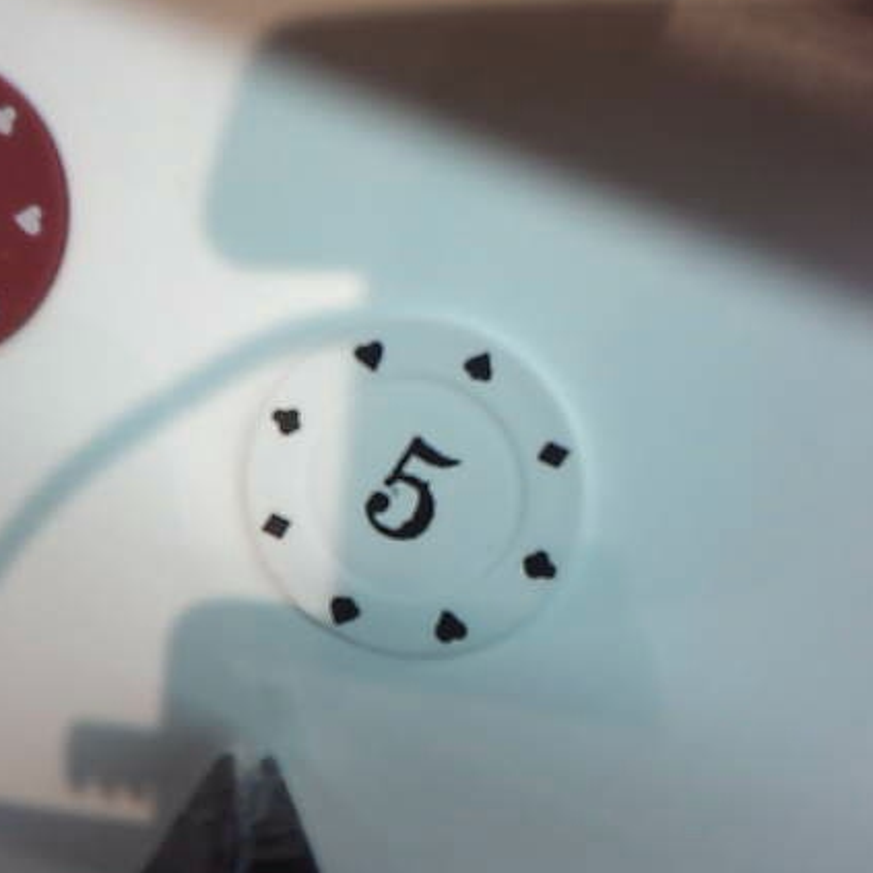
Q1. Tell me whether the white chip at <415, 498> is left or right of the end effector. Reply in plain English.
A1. The white chip at <415, 498> is positioned to the gripper's right.

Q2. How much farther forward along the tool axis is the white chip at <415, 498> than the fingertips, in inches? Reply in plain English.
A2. The along-axis distance from the fingertips to the white chip at <415, 498> works out to 1 inch.

